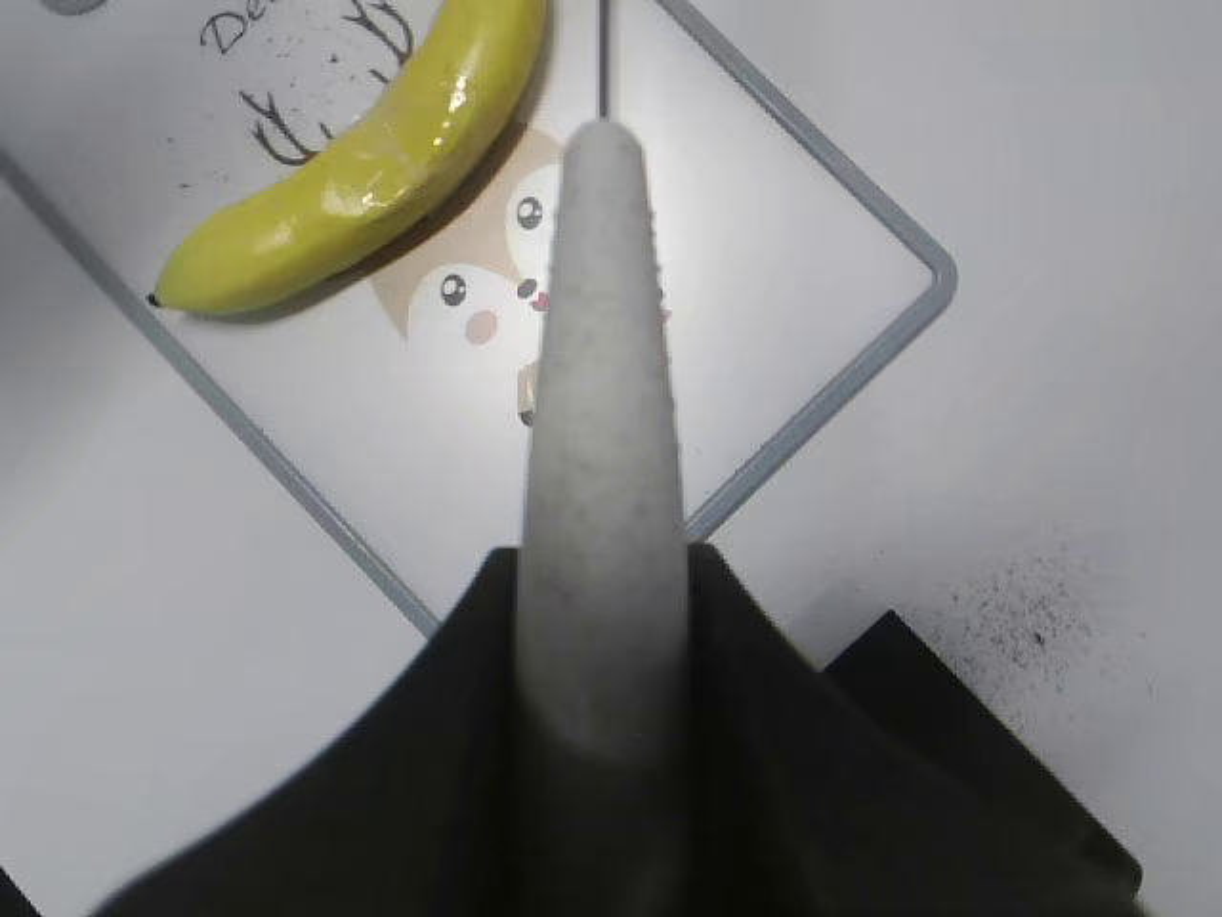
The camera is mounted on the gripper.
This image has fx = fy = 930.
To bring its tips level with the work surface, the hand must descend 8 inches.
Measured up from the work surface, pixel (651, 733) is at 10 inches.
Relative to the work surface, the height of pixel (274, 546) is 0 inches.
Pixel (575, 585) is 10 inches above the work surface.
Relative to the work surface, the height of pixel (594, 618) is 10 inches.
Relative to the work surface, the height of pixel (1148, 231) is 0 inches.
